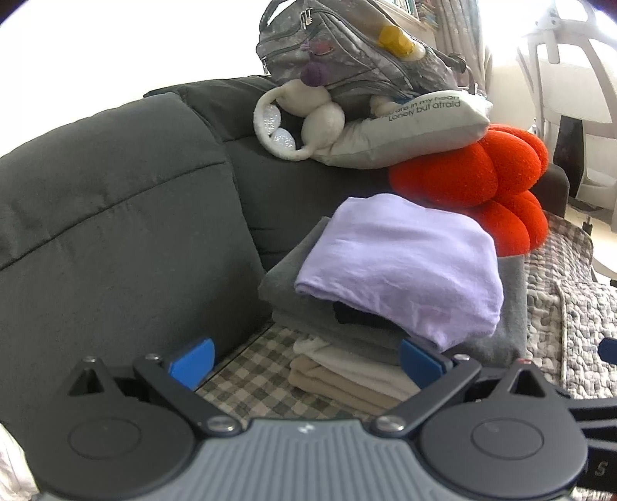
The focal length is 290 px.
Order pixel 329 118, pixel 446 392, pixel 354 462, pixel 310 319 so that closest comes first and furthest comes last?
pixel 354 462 < pixel 446 392 < pixel 310 319 < pixel 329 118

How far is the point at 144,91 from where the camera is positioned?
48.1cm

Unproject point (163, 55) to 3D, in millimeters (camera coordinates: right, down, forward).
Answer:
(-342, -520, 482)

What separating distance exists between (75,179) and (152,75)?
385 mm

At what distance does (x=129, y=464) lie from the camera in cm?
3.9

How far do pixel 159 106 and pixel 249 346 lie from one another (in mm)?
443

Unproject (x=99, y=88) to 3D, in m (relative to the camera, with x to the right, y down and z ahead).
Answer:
(-0.446, -0.397, 0.402)

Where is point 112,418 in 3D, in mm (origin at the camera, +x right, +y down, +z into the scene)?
(-46, 35, 50)

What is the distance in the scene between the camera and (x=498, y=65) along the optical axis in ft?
4.18

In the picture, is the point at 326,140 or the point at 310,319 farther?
the point at 326,140

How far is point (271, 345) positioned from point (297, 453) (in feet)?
1.23

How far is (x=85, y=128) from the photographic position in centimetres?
30.6

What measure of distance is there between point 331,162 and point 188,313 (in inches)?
15.14

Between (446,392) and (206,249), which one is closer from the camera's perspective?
(446,392)

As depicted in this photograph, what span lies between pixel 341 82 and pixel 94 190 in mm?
460

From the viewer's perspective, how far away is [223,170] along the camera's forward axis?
434mm

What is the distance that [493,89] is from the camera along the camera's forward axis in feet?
4.59

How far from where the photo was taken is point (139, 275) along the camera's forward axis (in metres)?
0.32

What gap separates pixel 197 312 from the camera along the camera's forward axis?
371mm

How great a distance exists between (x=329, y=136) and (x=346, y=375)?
1.412 feet

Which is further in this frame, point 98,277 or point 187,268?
point 187,268

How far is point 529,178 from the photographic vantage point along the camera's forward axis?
14.58 inches

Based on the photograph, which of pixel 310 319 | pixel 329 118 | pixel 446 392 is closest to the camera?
pixel 446 392
